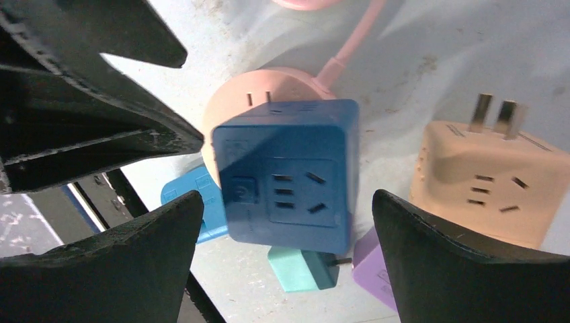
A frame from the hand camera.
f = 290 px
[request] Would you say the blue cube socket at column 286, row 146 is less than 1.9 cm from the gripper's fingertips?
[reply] No.
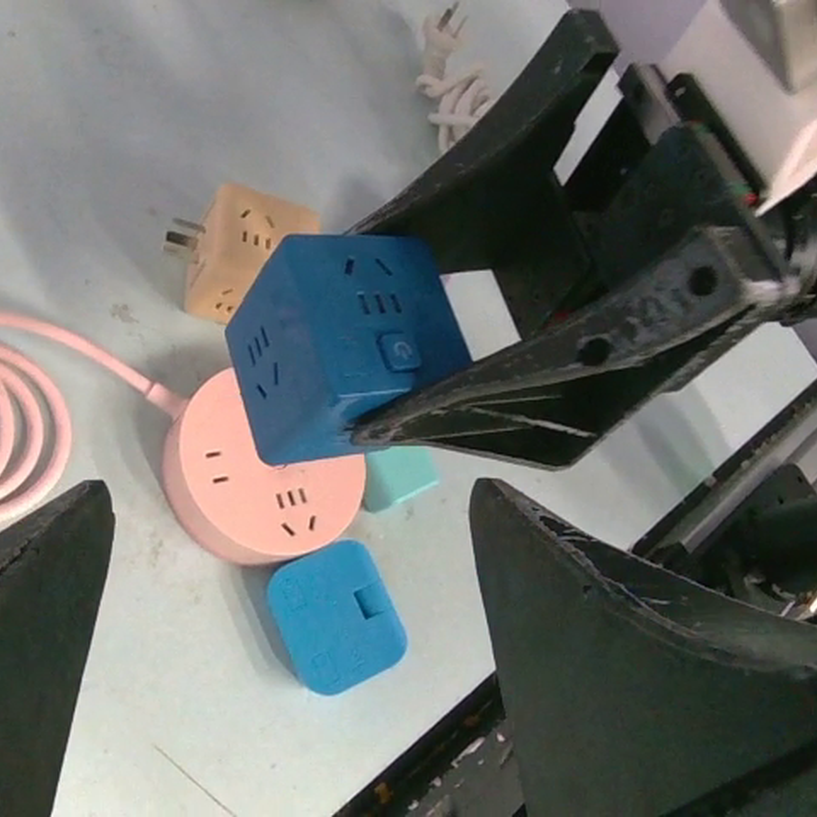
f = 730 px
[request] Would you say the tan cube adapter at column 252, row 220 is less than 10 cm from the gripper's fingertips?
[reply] No.
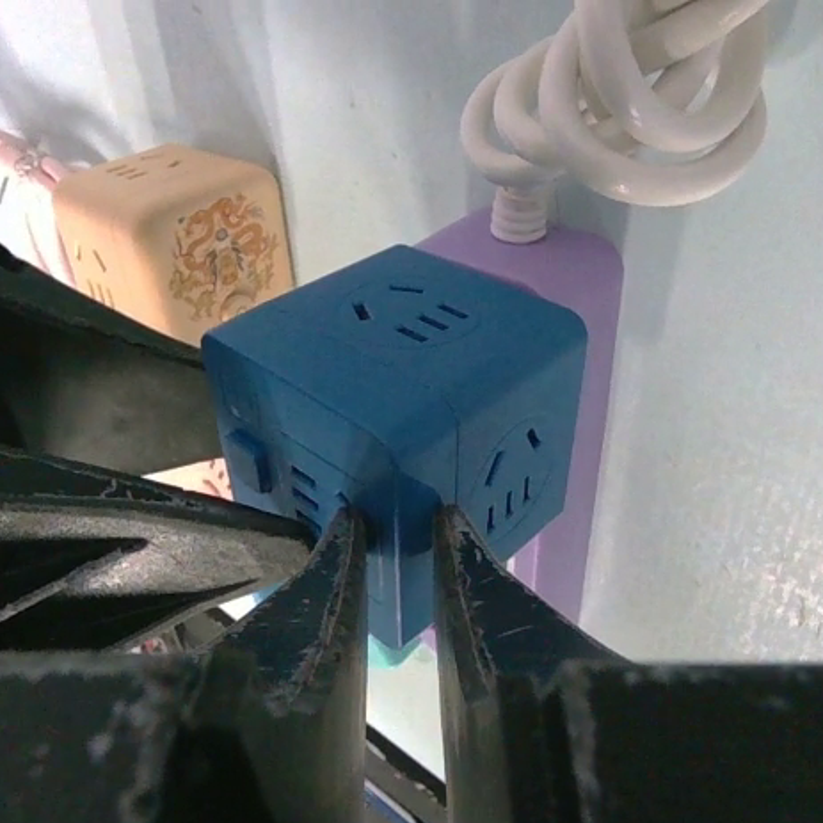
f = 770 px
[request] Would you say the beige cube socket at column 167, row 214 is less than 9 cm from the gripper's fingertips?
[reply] No.
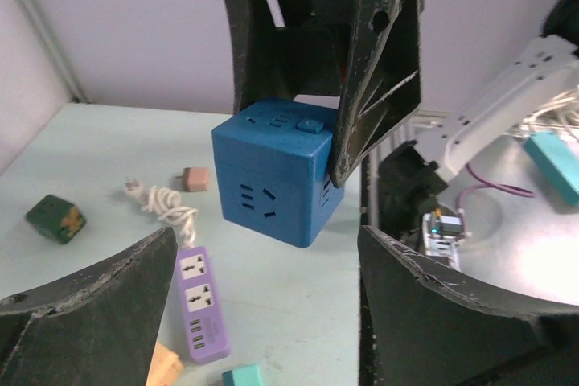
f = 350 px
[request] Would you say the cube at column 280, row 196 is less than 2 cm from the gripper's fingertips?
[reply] No.
